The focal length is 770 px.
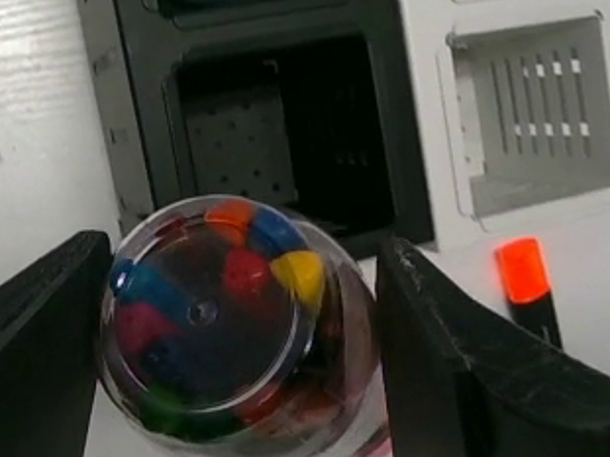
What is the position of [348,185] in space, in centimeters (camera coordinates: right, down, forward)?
(1.8, -1.9, 33.6)

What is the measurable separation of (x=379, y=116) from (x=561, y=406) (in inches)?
9.11

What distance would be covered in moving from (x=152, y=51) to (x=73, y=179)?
0.464 feet

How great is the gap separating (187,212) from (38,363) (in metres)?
0.038

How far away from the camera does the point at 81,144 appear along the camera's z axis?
1.250 ft

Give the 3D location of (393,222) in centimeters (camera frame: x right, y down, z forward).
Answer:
(3.4, -0.3, 30.3)

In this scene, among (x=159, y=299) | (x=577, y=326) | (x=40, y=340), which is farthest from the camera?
(x=577, y=326)

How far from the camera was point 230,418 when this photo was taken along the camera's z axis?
11.9 cm

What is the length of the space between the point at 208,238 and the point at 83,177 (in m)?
0.275

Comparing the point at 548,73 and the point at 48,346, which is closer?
the point at 48,346

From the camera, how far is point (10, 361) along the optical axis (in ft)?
0.304

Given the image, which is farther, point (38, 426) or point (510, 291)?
point (510, 291)

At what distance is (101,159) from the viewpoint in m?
0.386

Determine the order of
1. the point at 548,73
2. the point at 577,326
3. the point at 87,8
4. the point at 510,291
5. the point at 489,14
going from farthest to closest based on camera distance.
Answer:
the point at 577,326 → the point at 510,291 → the point at 548,73 → the point at 87,8 → the point at 489,14

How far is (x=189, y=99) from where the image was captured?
37.4cm

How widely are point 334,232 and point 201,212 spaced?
0.590 feet

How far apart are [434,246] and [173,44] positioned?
131 mm

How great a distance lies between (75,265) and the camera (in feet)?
0.406

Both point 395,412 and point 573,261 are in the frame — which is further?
point 573,261

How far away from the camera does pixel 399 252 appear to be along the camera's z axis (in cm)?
13.4

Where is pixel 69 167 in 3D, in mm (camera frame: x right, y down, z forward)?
(-118, -31, 380)

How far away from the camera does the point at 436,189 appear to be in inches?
12.12

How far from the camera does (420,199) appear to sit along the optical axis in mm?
305
